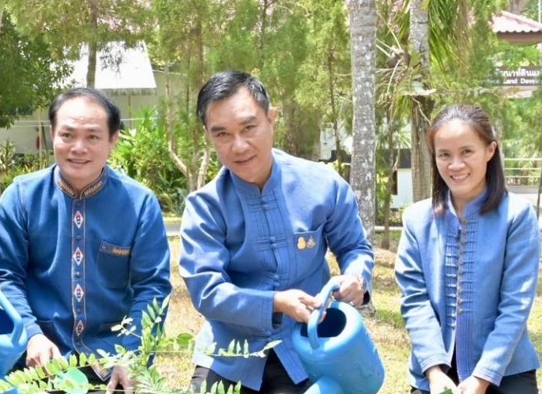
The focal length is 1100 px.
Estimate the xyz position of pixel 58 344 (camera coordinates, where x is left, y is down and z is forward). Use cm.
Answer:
(81, 56, 416)

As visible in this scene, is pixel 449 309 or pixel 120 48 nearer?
pixel 449 309

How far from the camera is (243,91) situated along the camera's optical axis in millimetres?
3815

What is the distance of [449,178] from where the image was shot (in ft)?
13.6

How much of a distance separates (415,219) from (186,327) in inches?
151

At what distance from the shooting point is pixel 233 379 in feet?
13.3

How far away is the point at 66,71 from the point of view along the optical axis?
81.3ft

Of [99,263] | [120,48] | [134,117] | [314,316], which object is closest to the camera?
[314,316]

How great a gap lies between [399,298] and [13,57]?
15.2 metres

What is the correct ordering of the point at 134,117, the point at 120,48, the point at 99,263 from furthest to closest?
1. the point at 134,117
2. the point at 120,48
3. the point at 99,263

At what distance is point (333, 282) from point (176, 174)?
17.9 metres

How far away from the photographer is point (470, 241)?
417cm

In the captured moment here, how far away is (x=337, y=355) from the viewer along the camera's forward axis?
3.50 m

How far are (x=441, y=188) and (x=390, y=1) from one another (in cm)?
1097

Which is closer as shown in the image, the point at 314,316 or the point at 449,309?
the point at 314,316

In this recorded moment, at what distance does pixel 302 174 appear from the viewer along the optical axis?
13.7 feet

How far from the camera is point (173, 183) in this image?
69.8 feet

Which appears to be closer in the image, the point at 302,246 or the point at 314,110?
the point at 302,246

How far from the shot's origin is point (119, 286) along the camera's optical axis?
427 cm

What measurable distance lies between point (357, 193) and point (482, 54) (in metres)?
8.82

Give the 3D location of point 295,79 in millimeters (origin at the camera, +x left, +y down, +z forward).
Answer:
(-291, -1448, 13792)

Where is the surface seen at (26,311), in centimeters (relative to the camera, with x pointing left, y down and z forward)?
(89, 42, 395)

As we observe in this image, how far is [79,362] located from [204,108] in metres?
1.01
